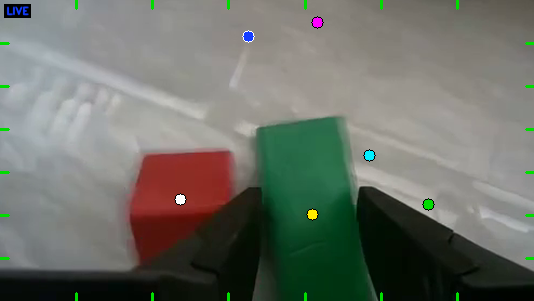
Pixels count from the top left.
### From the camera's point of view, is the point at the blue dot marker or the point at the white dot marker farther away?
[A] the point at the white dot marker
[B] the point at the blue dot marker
B

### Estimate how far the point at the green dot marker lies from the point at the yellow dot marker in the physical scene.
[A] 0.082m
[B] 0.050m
B

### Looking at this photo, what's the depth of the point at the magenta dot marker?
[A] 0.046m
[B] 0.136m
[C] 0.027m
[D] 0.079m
B

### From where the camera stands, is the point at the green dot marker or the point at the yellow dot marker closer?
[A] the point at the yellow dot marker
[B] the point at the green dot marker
A

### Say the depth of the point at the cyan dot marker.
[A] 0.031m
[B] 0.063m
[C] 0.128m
C

